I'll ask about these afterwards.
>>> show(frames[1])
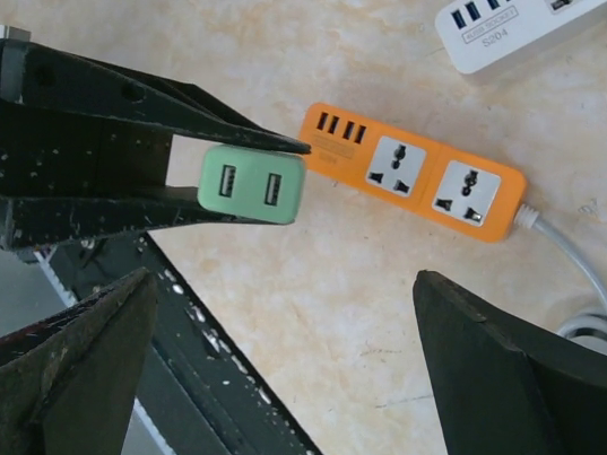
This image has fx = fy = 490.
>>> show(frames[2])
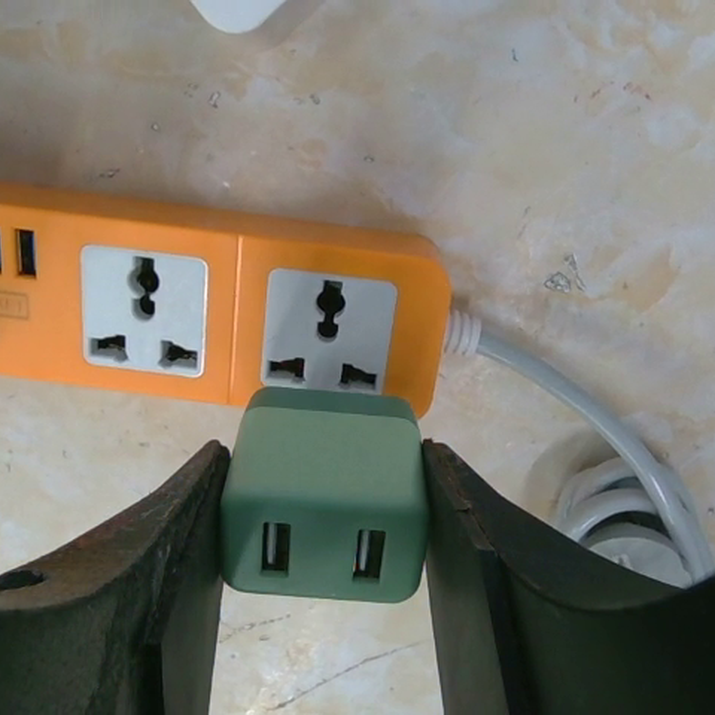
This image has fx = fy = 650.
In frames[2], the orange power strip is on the left.
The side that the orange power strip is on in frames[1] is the right.
